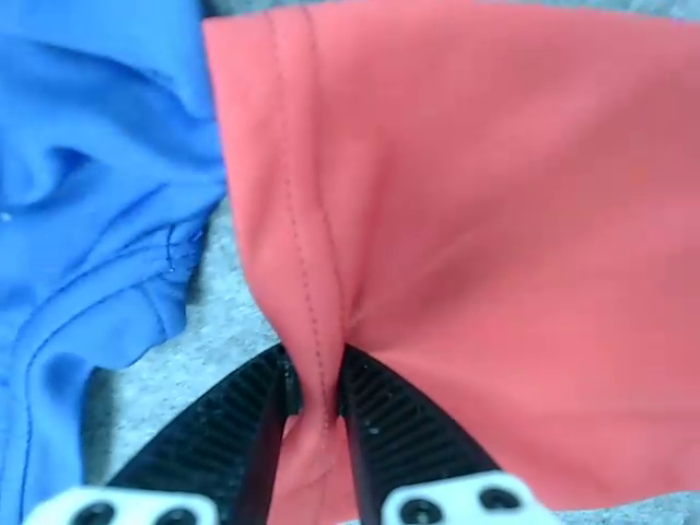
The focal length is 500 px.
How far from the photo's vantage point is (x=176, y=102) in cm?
10.6

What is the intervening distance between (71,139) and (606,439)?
6.88 inches

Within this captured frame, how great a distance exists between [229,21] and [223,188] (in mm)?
34

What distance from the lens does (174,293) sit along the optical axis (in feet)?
0.400

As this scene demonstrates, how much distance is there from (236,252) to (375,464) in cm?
6.2

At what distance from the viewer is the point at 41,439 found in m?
0.136

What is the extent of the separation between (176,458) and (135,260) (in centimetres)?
5.2

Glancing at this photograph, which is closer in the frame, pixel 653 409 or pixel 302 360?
pixel 302 360

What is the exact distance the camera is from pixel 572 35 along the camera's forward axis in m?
0.101

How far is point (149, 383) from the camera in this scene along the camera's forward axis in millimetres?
148

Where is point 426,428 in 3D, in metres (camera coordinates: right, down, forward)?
(0.016, 0.031, 0.091)

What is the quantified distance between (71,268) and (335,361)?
0.068 m

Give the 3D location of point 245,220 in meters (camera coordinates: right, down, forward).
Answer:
(-0.021, -0.009, 0.115)

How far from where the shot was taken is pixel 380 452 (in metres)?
0.086

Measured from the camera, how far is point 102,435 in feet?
0.518

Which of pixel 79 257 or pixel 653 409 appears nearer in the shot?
pixel 79 257

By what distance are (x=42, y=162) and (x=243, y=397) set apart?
6.7 cm

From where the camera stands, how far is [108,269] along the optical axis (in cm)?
11.9

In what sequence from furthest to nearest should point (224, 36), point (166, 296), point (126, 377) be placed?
point (126, 377) → point (166, 296) → point (224, 36)

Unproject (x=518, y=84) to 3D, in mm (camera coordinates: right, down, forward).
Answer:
(39, -37, 107)

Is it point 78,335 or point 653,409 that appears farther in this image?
point 653,409

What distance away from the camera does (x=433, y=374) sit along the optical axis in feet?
0.475

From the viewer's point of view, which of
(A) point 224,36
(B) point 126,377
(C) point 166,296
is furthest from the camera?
(B) point 126,377
